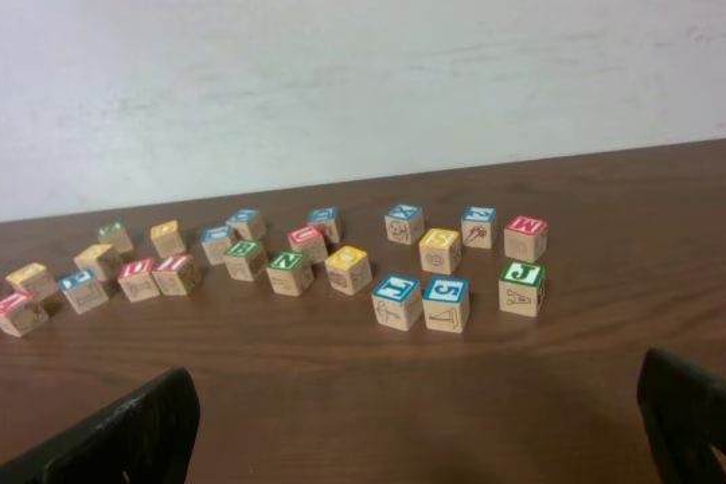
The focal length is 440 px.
* **claw tip to the yellow-faced cube at (x=348, y=266) distance:** 11.6 inches
